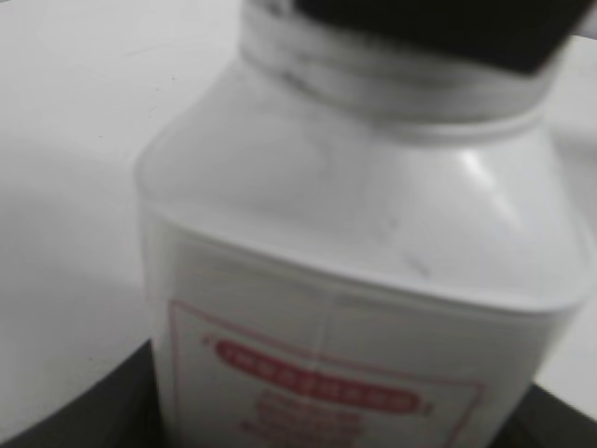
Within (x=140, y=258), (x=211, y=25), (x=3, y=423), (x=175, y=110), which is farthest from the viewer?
(x=211, y=25)

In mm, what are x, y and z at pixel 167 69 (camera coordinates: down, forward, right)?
(-92, 300, -87)

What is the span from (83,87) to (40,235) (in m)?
0.116

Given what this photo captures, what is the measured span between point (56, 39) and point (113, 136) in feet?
0.365

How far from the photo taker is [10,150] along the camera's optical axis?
8.65 inches

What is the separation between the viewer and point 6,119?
0.235 meters

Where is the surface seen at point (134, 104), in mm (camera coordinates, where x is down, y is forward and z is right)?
(-62, 265, -96)

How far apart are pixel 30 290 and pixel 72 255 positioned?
0.020 m

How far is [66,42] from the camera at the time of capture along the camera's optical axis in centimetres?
29.9

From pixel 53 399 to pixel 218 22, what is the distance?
305mm

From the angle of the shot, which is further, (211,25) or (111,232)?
(211,25)

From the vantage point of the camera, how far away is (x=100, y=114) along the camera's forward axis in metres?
0.252

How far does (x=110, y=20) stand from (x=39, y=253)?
0.718 feet

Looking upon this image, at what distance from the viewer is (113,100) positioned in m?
0.264

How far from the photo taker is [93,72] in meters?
0.281

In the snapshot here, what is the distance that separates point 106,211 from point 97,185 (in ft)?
0.060

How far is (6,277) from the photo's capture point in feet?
0.562

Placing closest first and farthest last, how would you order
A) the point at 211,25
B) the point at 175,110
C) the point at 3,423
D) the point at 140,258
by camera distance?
1. the point at 3,423
2. the point at 140,258
3. the point at 175,110
4. the point at 211,25

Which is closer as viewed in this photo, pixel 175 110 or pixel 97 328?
pixel 97 328

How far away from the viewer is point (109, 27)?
0.324 metres

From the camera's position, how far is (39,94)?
25.5 centimetres

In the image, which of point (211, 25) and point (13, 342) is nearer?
point (13, 342)

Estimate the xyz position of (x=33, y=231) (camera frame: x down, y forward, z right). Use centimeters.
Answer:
(0.8, 18.8, -10.9)
